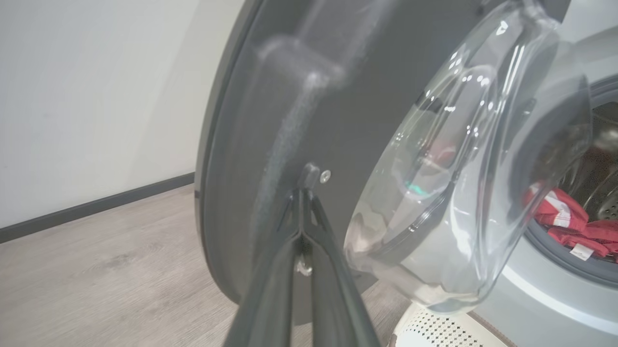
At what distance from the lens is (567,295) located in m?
0.419

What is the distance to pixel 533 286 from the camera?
0.456 m

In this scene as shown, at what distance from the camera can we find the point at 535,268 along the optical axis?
447 millimetres

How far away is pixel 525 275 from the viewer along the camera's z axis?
46.3 centimetres

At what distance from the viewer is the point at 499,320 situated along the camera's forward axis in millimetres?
511

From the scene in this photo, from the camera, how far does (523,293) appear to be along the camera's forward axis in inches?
18.14

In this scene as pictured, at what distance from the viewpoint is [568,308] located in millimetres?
419
